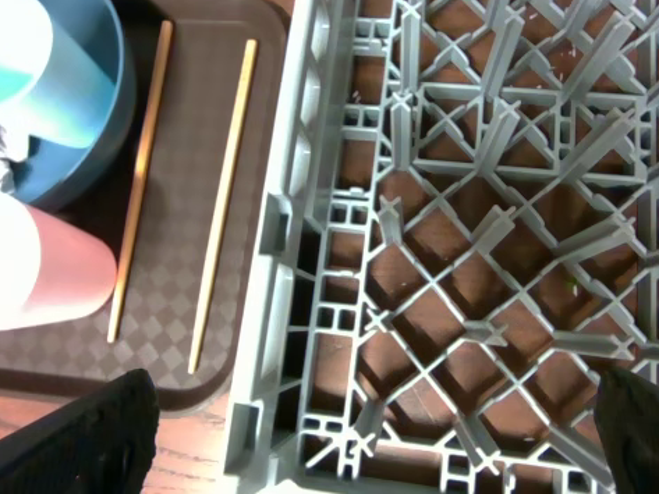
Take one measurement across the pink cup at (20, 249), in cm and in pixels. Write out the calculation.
Real size ≈ 6.5 cm
Opposite edges: (20, 202), (20, 326)
Apparent size = 326 - 202 = 124 px
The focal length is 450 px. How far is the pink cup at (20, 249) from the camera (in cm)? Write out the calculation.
Depth = focal length * real size / apparent size = 450 * 6.5 / 124 = 23.6 cm
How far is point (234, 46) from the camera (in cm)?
33.4
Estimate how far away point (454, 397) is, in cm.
28.0
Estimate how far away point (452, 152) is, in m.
0.303
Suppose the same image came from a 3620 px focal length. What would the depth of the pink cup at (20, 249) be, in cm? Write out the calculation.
Depth = focal length * real size / apparent size = 3620 * 6.5 / 124 = 189.8 cm
